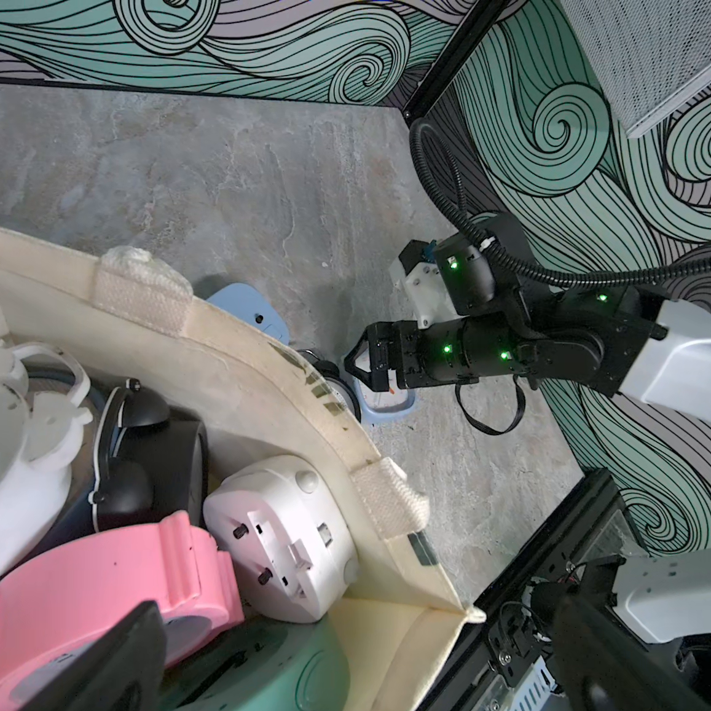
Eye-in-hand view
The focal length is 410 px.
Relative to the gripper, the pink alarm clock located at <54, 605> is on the left.
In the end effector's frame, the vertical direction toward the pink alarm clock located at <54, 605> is down.
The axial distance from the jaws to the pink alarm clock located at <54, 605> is 0.051 m.
